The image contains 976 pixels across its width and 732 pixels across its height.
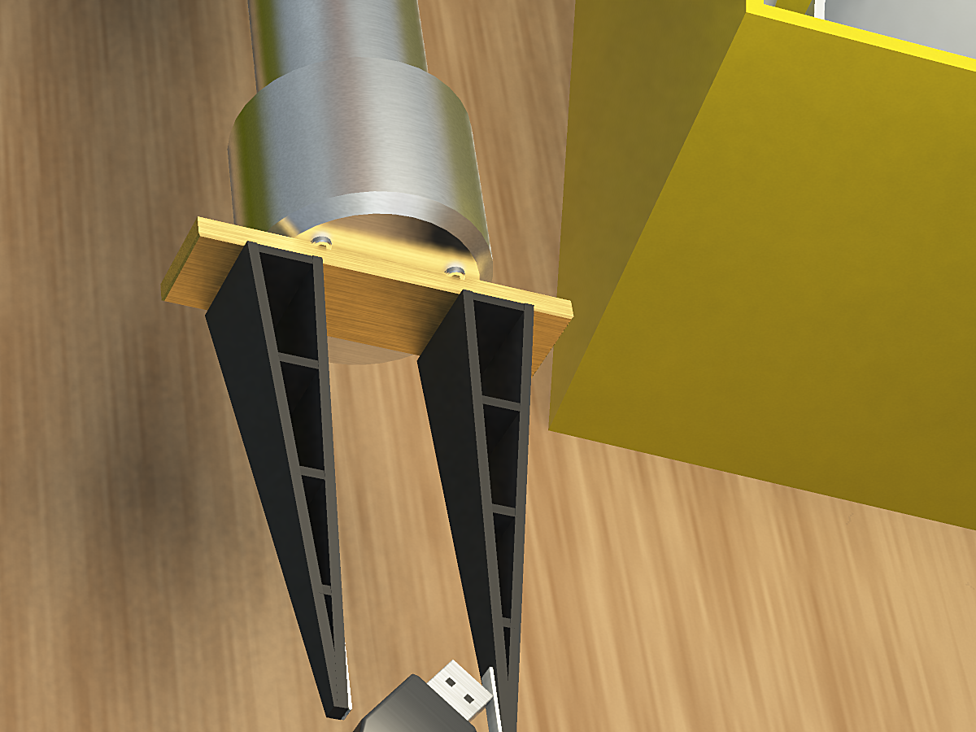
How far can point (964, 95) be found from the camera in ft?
2.71

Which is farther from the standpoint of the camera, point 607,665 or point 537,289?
point 537,289

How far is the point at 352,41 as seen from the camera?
0.79 meters

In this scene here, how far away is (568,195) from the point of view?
38.90 inches

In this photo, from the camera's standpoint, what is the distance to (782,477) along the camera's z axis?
94.2 cm

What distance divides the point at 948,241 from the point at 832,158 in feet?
0.14

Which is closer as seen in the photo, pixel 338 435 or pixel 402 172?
pixel 402 172

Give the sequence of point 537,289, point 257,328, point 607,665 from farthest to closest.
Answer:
point 537,289, point 607,665, point 257,328

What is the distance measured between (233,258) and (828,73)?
0.17m

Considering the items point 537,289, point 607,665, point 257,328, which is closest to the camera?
point 257,328

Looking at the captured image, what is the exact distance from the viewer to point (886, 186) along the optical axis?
852 mm

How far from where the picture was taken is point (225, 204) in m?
0.95

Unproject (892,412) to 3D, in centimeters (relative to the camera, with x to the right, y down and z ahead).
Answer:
(11.4, 1.3, 91.8)

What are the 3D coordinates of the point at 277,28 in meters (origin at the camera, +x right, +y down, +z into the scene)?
(-0.052, -0.083, 0.800)

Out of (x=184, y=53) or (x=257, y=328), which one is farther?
(x=184, y=53)

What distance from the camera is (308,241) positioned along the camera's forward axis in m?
0.75

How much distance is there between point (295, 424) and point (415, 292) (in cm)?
4.8

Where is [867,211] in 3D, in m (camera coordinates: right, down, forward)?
(0.100, -0.041, 0.859)

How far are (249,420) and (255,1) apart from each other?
13.7 cm

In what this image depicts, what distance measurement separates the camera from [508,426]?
748mm

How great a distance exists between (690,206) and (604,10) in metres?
0.15

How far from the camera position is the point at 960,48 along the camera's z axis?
0.98 metres

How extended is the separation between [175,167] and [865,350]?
212mm
